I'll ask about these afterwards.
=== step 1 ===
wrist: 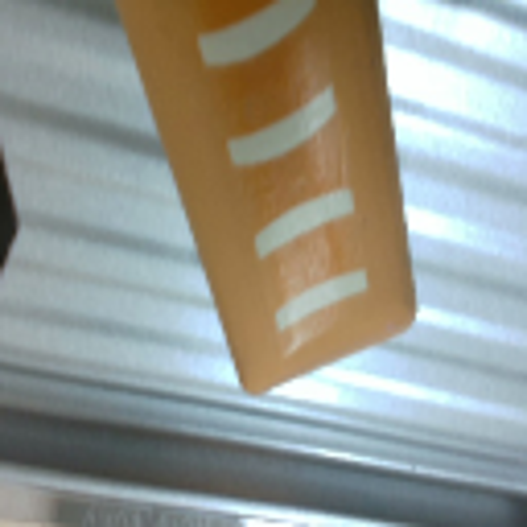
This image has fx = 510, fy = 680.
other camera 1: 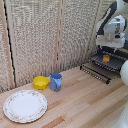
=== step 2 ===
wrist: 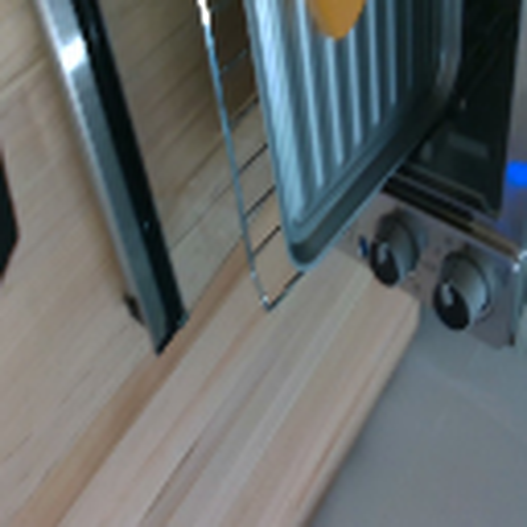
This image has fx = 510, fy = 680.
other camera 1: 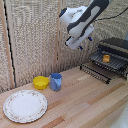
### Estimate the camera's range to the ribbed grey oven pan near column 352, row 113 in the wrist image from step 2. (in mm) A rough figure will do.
379 mm

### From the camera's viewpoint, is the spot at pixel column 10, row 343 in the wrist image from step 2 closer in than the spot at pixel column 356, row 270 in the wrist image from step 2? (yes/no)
yes

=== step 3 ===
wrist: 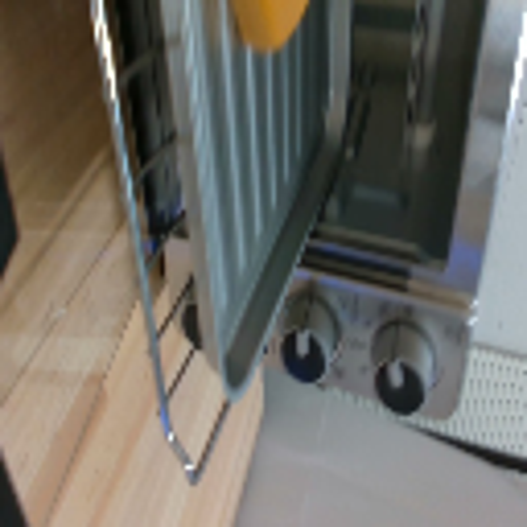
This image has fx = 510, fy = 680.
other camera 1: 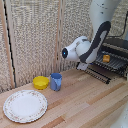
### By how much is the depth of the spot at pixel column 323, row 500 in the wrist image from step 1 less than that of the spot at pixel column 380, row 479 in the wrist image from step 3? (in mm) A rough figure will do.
411 mm

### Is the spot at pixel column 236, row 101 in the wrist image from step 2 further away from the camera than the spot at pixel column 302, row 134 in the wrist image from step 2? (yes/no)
yes

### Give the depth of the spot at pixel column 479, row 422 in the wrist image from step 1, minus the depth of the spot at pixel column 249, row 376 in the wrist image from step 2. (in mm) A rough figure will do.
-227 mm

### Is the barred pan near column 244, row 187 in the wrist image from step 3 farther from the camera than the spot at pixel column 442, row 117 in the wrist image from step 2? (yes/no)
no

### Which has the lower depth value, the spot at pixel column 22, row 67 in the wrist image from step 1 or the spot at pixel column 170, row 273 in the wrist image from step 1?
the spot at pixel column 22, row 67 in the wrist image from step 1

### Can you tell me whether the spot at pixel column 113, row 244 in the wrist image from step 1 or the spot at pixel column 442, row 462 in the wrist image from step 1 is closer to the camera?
the spot at pixel column 113, row 244 in the wrist image from step 1

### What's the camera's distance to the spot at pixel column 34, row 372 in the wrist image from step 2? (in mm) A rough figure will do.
342 mm

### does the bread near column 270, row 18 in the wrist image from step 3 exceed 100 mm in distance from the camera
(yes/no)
yes

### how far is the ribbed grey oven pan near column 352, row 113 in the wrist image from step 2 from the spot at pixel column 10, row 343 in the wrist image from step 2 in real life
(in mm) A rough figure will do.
262 mm

